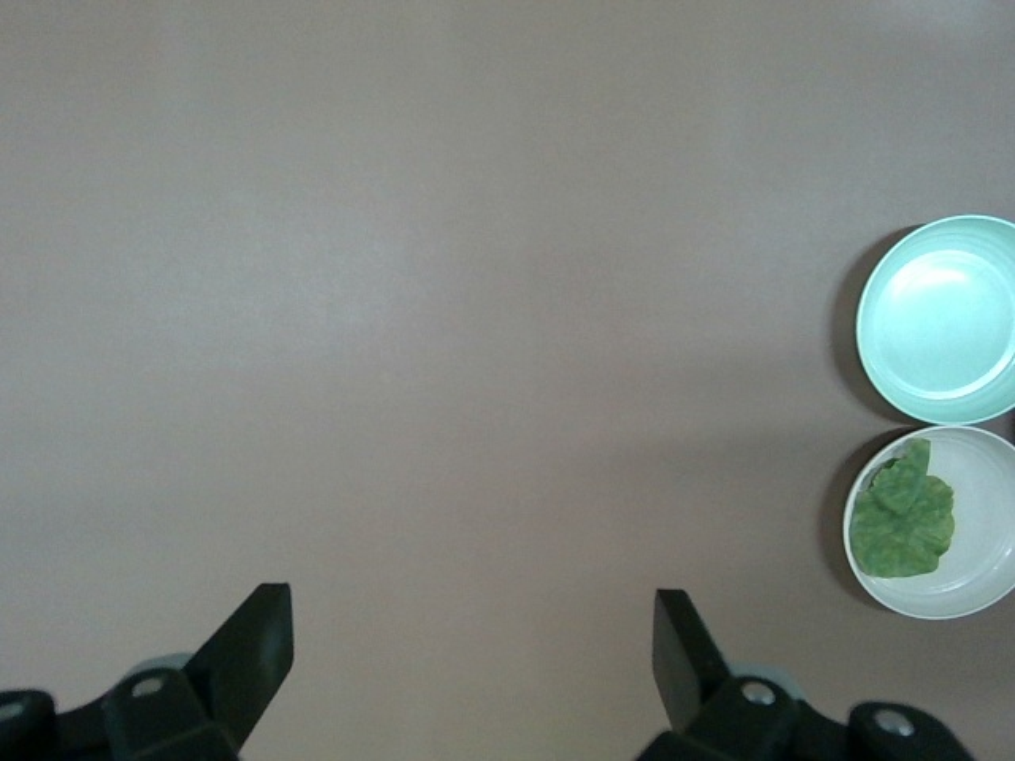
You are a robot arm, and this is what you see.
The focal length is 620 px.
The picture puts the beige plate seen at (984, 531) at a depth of 620 mm.
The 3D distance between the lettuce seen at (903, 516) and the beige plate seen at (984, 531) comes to 91 mm.
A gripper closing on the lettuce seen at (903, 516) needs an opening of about 98 mm.
